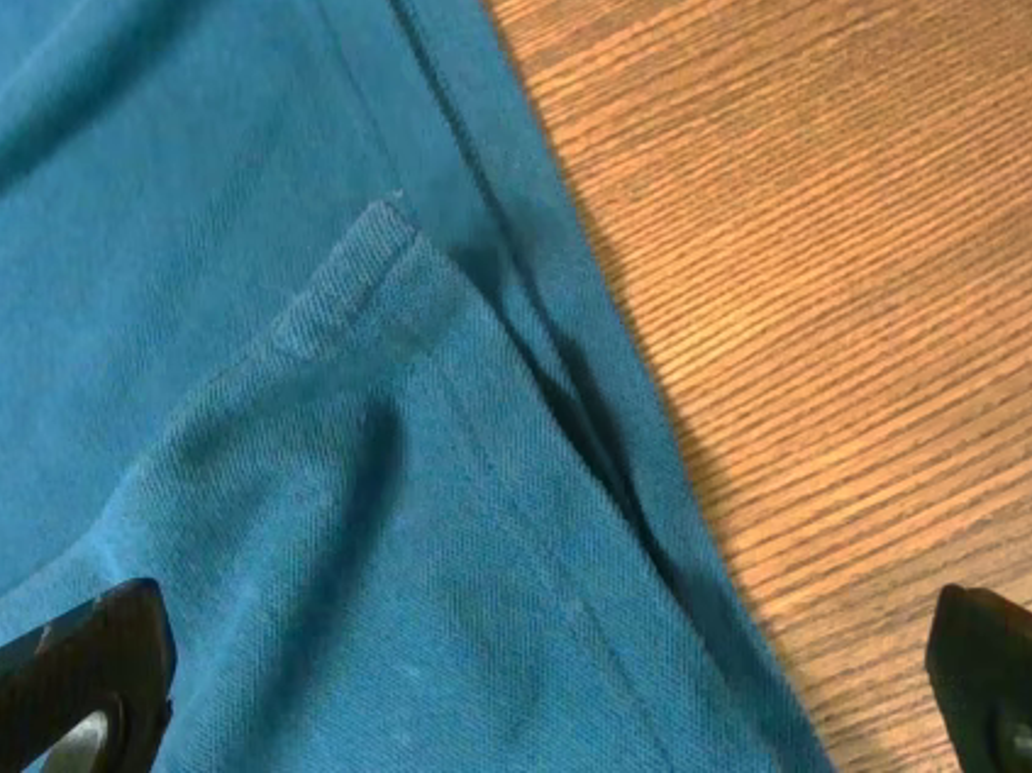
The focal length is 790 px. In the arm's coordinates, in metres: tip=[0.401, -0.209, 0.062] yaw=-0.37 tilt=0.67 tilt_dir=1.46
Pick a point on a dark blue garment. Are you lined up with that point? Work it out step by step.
Dark blue garment: pixel (357, 447)
Spot straight below the gripper: (638, 571)
Gap right in the picture: about -0.066 m
Gap up in the picture: about 0.026 m
Picture right, in the arm's axes = (cos(yaw), sin(yaw)) = (cos(-0.37), sin(-0.37)) = (0.932, -0.362)
Picture up, in the arm's axes = (-sin(yaw), cos(yaw)) = (0.362, 0.932)
Move = gap right * picture right + gap up * picture up = -0.066 * (0.932, -0.362) + 0.026 * (0.362, 0.932) = (-0.052, 0.048) m
Target = tip + move = (0.401, -0.209) + (-0.052, 0.048) = (0.349, -0.161) m
Distance to move = sqrt((-0.052)^2 + 0.048^2) = 0.071 m
Lined up (within 0.02 m)? 0.071 >= 0.02, so no
